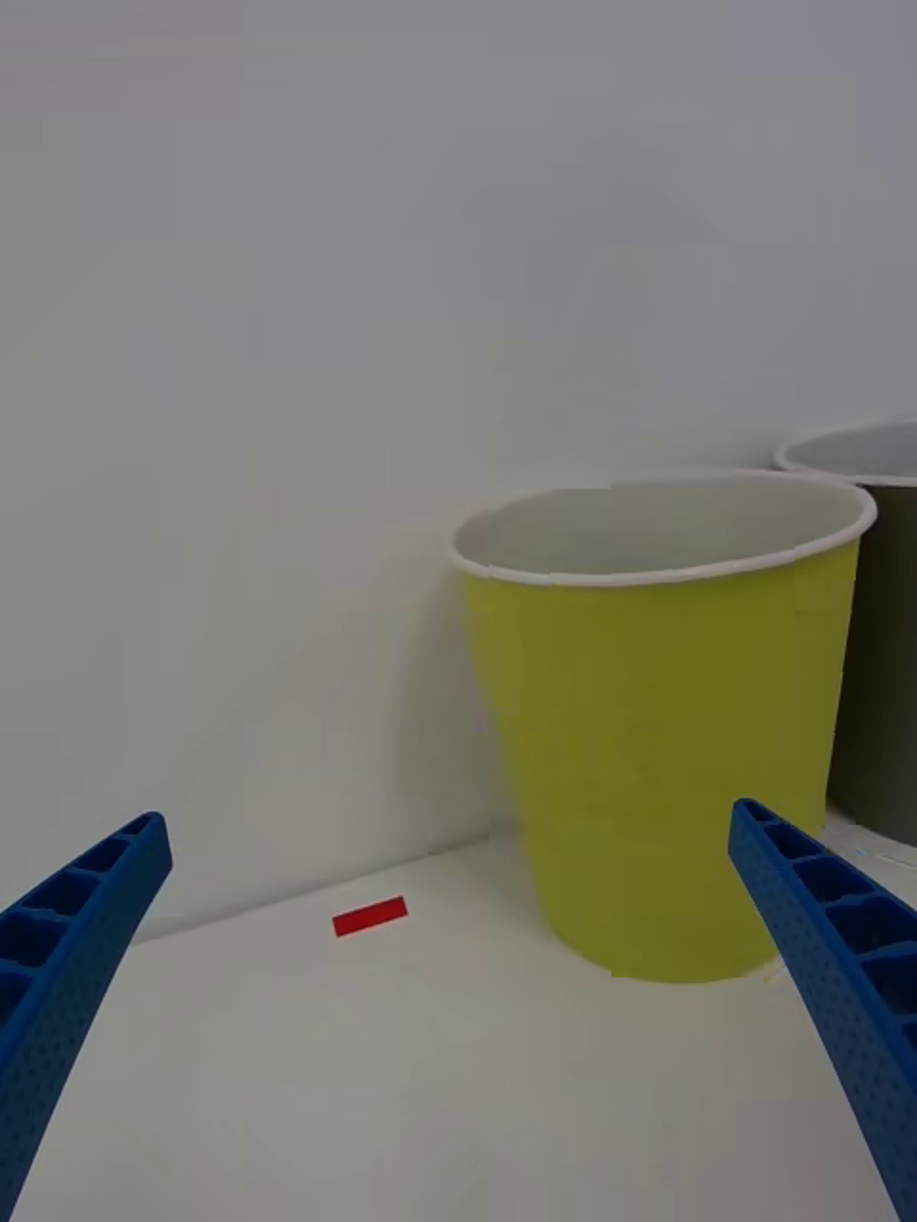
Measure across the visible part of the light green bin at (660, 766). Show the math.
Real size ≈ 28.5 cm
Opposite edges: (659, 481), (706, 981)
Apparent size = √((706 - 659)² + (981 - 481)²) = 502 px
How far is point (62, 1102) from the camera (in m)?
0.38
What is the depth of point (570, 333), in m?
0.44
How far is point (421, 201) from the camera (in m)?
0.40
